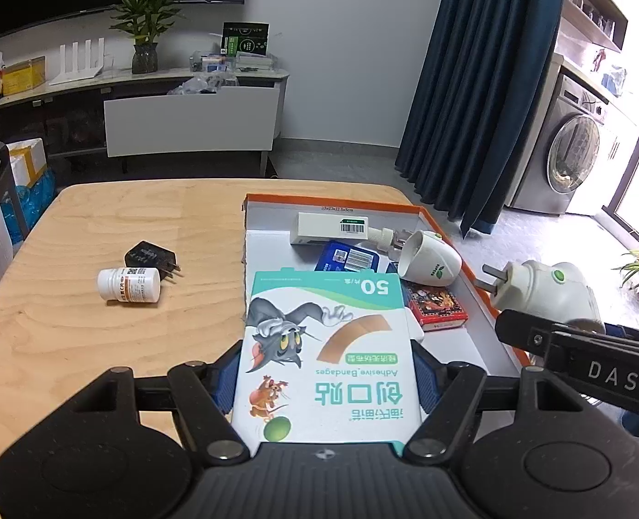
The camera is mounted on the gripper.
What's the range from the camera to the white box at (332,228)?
Approximately 13.8 inches.

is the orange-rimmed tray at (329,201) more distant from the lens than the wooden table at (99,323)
Yes.

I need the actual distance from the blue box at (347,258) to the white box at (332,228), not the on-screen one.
Approximately 1.4 inches.

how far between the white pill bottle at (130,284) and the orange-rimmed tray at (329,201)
Approximately 9.5 inches.

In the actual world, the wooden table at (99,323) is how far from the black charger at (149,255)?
Approximately 3.4 inches.

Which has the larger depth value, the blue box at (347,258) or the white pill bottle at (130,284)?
The blue box.

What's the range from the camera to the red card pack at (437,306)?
Approximately 12.7 inches.

